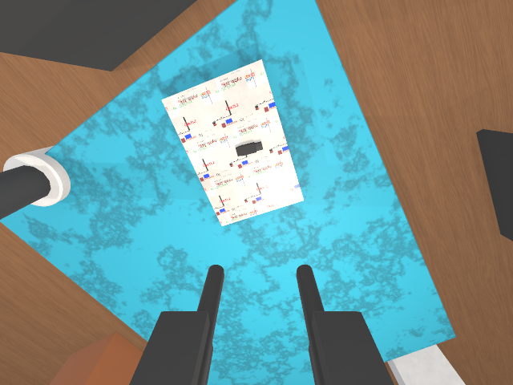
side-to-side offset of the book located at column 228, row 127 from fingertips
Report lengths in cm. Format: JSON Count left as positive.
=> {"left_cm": 4.4}
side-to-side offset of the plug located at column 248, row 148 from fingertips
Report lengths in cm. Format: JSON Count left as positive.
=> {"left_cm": 1.5}
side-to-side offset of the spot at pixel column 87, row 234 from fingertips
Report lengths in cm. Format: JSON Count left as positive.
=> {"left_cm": 32.3}
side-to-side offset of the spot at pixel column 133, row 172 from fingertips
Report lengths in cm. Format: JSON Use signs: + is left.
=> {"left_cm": 21.1}
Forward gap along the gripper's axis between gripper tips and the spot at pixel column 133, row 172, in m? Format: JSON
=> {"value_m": 0.263}
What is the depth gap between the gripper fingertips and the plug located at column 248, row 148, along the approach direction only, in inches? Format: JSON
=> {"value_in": 9.1}
